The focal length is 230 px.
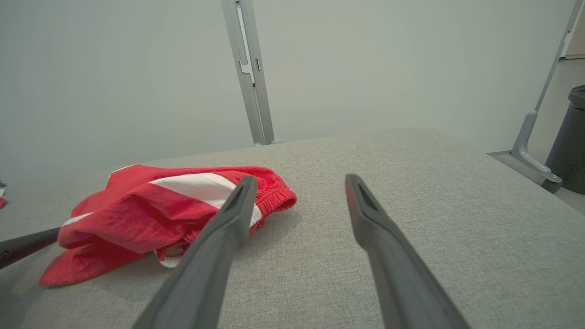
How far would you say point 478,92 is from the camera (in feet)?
2.412

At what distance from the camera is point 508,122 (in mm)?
799

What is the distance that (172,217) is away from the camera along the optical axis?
18.8cm

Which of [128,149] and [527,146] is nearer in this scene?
[128,149]

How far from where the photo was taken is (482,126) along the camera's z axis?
2.633ft

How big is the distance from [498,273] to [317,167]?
9.22 inches

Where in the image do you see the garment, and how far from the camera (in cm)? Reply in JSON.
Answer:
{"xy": [151, 205], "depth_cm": 17.8}

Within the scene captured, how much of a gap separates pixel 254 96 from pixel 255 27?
0.612 feet

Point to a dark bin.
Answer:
[568,136]

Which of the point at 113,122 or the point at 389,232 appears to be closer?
the point at 389,232

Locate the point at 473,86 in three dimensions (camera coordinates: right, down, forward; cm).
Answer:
(59.9, -25.7, 72.5)

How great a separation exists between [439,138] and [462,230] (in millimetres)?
249

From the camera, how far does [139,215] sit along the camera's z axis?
17.6 cm

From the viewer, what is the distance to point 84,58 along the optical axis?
1.952 feet

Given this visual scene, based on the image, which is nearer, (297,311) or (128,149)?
(297,311)

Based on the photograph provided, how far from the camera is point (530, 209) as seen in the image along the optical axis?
245mm

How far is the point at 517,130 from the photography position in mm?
820

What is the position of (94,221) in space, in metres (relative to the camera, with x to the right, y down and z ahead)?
(-0.147, 0.043, 0.162)

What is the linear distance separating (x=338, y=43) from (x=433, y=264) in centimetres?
61.8
